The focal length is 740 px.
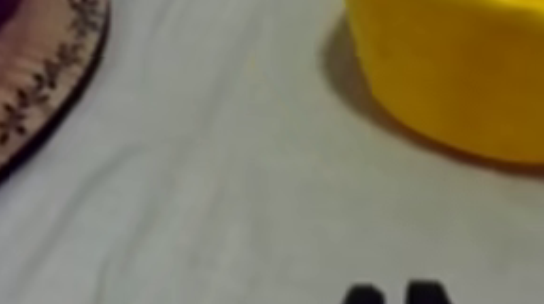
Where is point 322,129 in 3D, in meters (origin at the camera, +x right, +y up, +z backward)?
(0.025, 0.011, -0.370)

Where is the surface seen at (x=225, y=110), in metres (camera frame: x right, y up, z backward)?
(-0.024, 0.021, -0.379)

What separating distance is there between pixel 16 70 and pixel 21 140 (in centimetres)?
5.5

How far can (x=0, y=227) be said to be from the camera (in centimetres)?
32.7

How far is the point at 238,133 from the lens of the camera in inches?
14.46

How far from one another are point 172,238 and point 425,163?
0.423 ft

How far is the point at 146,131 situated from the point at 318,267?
0.12 m

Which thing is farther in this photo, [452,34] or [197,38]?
[197,38]

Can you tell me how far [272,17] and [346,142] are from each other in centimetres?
10.7

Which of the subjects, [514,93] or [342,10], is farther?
[342,10]

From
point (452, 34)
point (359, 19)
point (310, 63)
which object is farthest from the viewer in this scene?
point (310, 63)

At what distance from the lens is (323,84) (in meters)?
0.39

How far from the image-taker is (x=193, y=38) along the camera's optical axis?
0.42 m

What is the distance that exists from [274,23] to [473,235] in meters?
0.18

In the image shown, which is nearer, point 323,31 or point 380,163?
point 380,163

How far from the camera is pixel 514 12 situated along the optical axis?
272 millimetres

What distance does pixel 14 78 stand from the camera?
0.38 metres

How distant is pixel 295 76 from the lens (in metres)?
0.40

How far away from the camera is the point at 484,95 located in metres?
0.32

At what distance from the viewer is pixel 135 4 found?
43.7 cm

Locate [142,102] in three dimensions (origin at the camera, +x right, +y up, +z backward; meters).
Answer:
(-0.068, 0.026, -0.382)

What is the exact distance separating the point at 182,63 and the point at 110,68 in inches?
1.59

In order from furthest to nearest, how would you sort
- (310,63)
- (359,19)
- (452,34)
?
(310,63) → (359,19) → (452,34)
